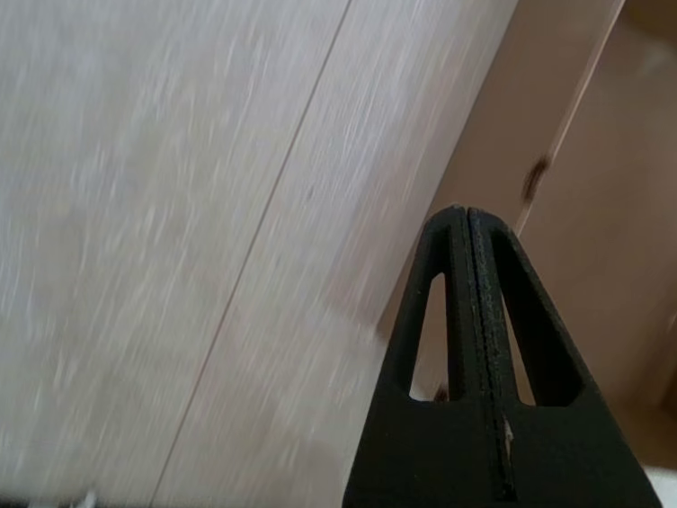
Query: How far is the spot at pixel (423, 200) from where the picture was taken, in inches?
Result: 18.0 in.
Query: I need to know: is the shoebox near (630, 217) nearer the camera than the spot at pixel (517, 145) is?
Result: No.
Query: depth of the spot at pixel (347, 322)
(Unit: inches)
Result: 18.6 in.
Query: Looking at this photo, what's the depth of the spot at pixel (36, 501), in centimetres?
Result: 45.7 cm.
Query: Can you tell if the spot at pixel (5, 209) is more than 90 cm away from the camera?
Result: No.
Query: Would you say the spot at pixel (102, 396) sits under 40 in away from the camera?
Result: Yes.
